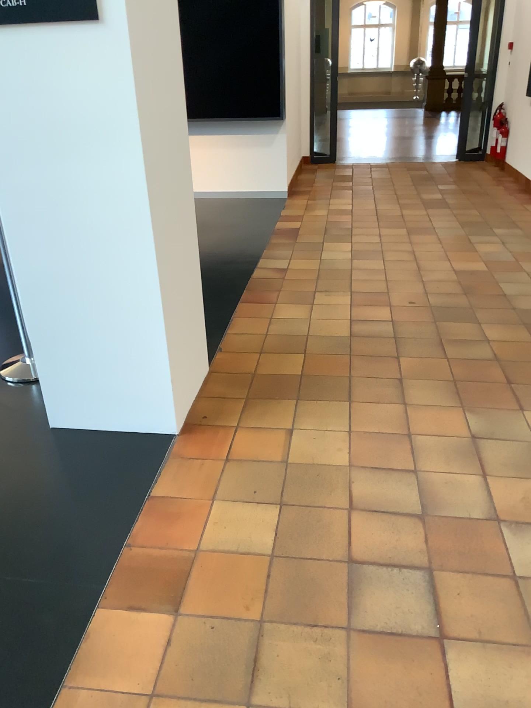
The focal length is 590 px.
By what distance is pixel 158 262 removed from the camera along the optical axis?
2232 millimetres

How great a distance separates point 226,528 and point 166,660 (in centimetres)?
51

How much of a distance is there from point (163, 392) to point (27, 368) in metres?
1.07

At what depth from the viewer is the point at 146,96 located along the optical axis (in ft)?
6.59

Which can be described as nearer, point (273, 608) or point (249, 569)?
point (273, 608)

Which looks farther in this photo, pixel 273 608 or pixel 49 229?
pixel 49 229

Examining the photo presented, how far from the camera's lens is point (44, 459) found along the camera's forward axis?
7.97 feet

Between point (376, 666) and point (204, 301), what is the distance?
2.68 meters

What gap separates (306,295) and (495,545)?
237cm

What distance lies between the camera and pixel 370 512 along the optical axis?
82.0 inches

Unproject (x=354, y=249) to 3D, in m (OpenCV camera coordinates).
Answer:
(0.75, -0.82, 4.93)

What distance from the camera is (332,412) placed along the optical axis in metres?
2.69

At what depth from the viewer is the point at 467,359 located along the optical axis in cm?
312

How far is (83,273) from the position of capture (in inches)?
89.6

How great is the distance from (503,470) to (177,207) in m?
1.69

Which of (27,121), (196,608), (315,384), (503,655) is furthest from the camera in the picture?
(315,384)

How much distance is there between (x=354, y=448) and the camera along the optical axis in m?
2.43

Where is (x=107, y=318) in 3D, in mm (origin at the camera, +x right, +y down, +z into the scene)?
(-625, -113, 2350)

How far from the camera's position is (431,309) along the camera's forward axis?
3.75m

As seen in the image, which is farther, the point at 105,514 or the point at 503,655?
the point at 105,514

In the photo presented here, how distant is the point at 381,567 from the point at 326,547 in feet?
0.62

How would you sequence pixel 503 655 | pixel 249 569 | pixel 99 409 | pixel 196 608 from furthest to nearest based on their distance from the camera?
pixel 99 409 → pixel 249 569 → pixel 196 608 → pixel 503 655

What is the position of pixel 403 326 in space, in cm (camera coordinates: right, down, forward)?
(84, -12, 353)
